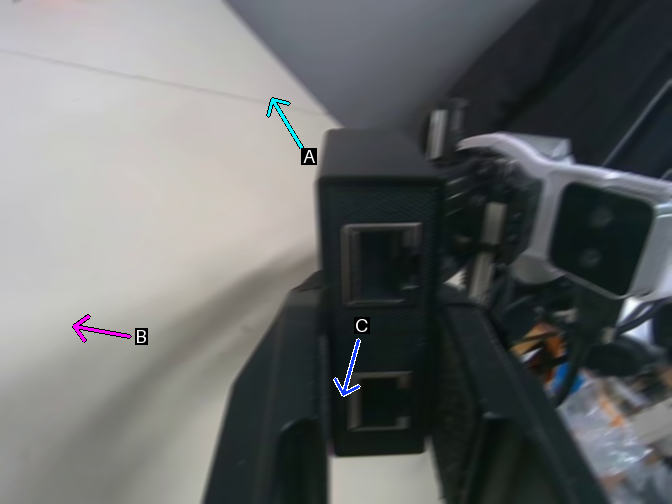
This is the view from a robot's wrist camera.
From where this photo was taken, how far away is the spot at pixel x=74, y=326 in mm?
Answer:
Maybe 170 mm.
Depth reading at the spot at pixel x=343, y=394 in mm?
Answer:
I'd estimate 80 mm.
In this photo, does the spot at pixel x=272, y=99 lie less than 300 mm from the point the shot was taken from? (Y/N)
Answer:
N
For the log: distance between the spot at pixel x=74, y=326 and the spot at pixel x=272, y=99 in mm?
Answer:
Around 425 mm.
